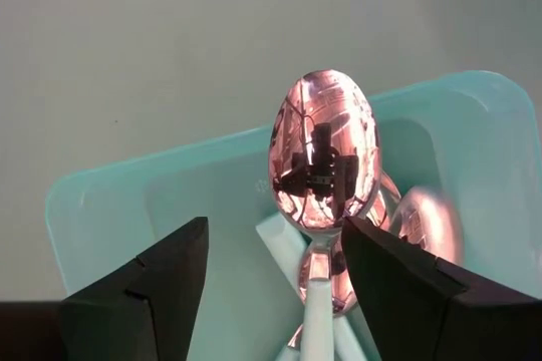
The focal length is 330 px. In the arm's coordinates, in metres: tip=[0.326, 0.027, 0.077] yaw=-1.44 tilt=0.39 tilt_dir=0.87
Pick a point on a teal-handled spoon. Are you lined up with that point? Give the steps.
Teal-handled spoon: pixel (323, 159)
Where the gripper would land: (290, 226)
Offset right in the image ≈ 0.011 m
Offset up in the image ≈ 0.025 m
Image right, in the arm's axes = (cos(yaw), sin(yaw)) = (cos(-1.44), sin(-1.44)) = (0.130, -0.991)
Image up, in the arm's axes = (-sin(yaw), cos(yaw)) = (0.991, 0.130)
Move = offset right × image right + offset up × image up = 0.011 × (0.130, -0.991) + 0.025 × (0.991, 0.130) = (0.026, -0.008) m
Target = tip + move = (0.326, 0.027) + (0.026, -0.008) = (0.352, 0.019) m
Distance to move = √(0.026² + (-0.008)²) = 0.027 m
Lined up (within 0.02 m)? 0.027 ≥ 0.02, so no
